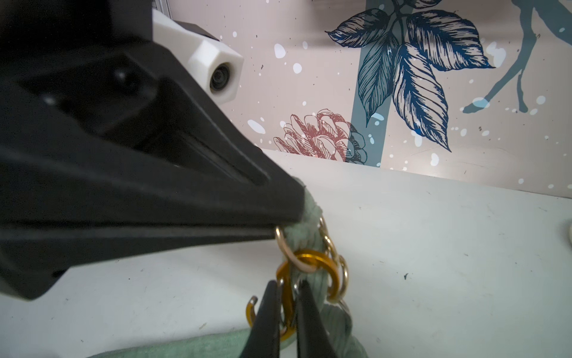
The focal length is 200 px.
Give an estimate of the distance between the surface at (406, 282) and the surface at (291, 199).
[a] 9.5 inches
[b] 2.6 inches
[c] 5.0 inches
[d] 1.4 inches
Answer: a
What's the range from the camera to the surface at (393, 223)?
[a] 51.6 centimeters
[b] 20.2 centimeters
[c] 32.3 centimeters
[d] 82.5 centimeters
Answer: c
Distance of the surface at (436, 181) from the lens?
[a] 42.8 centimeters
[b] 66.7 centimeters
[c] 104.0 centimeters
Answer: a
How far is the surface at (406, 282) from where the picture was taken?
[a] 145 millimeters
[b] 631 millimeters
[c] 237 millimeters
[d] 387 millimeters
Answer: c
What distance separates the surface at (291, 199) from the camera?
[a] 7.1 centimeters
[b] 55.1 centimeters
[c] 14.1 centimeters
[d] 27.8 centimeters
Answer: a
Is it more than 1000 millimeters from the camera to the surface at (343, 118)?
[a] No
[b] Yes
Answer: a
